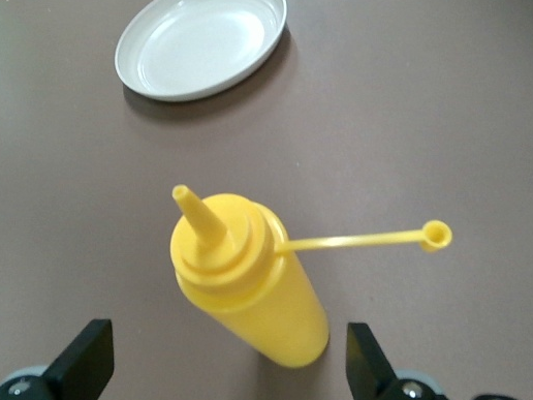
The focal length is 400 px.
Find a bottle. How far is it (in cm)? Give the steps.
Pixel: (255, 289)
Edges: (190, 300), (293, 251)
Apparent size = √((293 − 190)² + (300 − 251)²) = 114 px
Actual size ≈ 4.2 cm
Distance = focal length × actual size / apparent size = 400 × 4.2 / 114 = 14.7 cm
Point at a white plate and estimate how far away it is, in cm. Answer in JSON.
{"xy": [206, 34], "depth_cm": 45.9}
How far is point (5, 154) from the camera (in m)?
0.452
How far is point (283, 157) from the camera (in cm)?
34.7
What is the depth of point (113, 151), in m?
0.407
